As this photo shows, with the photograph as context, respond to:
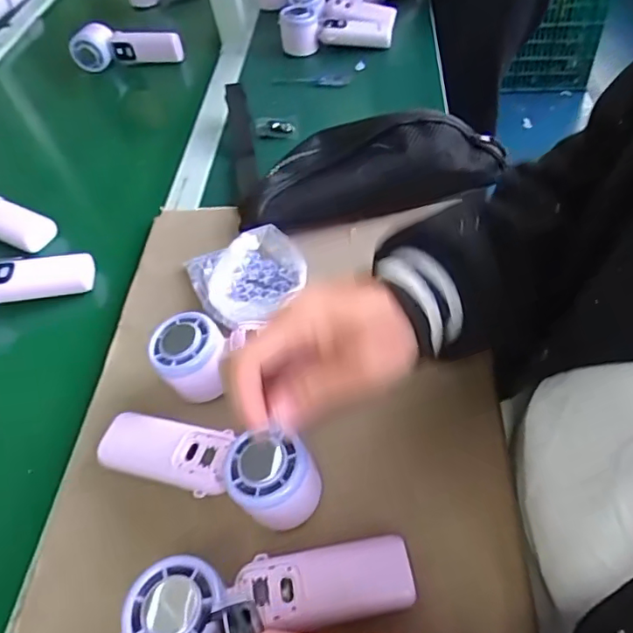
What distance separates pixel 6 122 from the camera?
1.046m

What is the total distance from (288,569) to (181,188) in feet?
1.513

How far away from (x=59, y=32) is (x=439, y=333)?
1.085m

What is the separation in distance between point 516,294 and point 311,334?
15.1cm

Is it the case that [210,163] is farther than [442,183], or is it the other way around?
[210,163]

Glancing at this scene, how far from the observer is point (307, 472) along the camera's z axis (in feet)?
1.168

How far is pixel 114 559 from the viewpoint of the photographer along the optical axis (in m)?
0.382

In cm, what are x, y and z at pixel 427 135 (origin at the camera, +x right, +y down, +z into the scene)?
(11.7, -18.9, 55.1)

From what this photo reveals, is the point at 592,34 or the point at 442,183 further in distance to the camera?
the point at 592,34

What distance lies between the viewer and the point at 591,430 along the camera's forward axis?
30.1 centimetres

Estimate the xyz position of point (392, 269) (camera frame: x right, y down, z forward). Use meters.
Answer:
(0.047, -0.029, 0.328)

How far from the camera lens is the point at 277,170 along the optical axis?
1.862 feet

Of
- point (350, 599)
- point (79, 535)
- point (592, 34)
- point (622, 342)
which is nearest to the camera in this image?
point (622, 342)

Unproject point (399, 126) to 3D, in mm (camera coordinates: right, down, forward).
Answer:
(88, -200, 555)

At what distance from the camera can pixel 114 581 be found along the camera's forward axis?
1.235 ft

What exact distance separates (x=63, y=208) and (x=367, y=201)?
909 millimetres

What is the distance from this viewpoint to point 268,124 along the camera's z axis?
0.709 meters

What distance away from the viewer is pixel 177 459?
396mm

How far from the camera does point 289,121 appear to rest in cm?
72.1

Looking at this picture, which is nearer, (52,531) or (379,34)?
(52,531)

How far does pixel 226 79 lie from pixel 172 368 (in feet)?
2.063

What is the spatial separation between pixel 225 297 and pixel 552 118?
1.869 m

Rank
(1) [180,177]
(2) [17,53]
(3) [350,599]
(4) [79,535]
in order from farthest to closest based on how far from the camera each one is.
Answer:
(2) [17,53]
(1) [180,177]
(4) [79,535]
(3) [350,599]
